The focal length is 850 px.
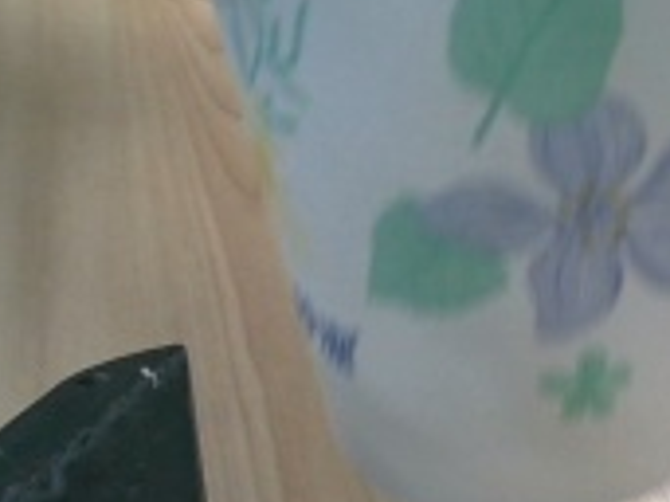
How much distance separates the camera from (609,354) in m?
0.084

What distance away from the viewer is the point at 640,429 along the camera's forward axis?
0.089 metres

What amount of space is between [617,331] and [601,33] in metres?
0.030

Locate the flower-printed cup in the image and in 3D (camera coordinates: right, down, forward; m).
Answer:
[550,194], at (0.020, -0.005, 0.077)

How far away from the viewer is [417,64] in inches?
2.94

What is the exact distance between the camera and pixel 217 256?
0.246m

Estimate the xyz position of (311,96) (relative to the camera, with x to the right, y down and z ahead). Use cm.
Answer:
(-0.2, -1.4, 8.3)

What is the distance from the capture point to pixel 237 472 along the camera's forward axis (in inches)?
7.74

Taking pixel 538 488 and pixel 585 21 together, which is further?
pixel 538 488

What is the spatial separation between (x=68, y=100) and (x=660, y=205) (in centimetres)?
26.7

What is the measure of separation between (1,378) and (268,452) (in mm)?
76

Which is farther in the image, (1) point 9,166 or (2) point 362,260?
(1) point 9,166

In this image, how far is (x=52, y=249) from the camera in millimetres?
262

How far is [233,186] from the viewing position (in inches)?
10.48

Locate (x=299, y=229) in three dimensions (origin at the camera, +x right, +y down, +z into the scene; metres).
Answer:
(-0.003, -0.002, 0.094)

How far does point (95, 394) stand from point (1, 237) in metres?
0.200

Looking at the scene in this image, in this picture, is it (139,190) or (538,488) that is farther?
(139,190)

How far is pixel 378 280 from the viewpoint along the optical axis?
88mm
